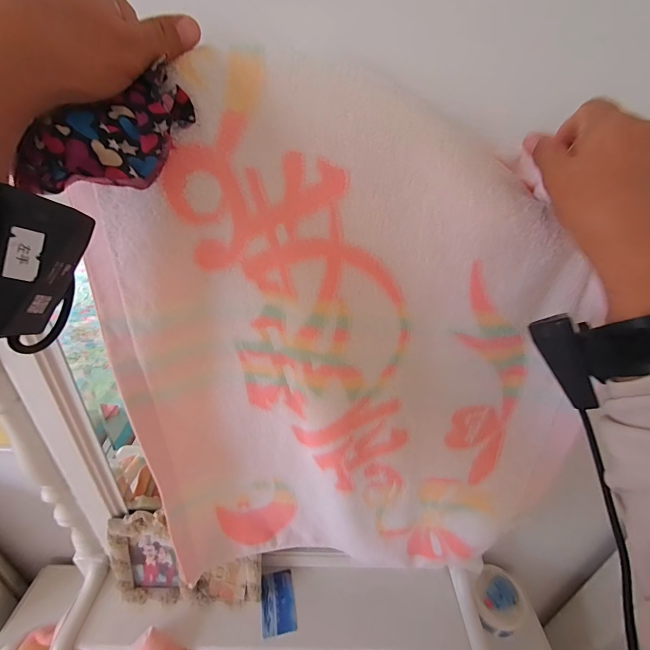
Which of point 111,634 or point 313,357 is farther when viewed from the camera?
point 111,634

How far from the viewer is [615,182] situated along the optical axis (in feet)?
0.68

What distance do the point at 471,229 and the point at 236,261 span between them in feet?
0.67

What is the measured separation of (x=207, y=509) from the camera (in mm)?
447

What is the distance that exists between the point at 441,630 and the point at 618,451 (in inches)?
22.27

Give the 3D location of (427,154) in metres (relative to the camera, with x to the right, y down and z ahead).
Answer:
(0.078, -0.130, 0.251)

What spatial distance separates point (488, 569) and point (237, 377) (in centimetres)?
67.0

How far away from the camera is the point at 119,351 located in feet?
0.96

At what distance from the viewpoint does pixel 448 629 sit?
0.57 metres

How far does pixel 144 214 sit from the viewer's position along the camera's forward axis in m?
0.26

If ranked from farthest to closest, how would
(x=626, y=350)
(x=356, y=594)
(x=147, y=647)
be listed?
1. (x=356, y=594)
2. (x=147, y=647)
3. (x=626, y=350)

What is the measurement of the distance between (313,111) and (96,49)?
0.432 feet

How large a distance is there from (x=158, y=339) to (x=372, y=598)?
0.64 m

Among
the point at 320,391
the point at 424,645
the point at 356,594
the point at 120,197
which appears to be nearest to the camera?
the point at 120,197

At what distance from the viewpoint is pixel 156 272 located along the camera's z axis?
0.910ft

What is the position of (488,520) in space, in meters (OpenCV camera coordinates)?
(0.219, 0.261, 0.438)

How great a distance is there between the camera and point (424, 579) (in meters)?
0.61

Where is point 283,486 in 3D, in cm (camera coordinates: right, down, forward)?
(-5.7, 22.4, 45.6)

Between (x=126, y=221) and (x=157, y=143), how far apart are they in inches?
2.70

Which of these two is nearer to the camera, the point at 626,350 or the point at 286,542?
the point at 626,350

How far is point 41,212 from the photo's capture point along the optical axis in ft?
0.52

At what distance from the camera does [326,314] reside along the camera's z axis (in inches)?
12.08

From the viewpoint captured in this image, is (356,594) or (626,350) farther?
(356,594)
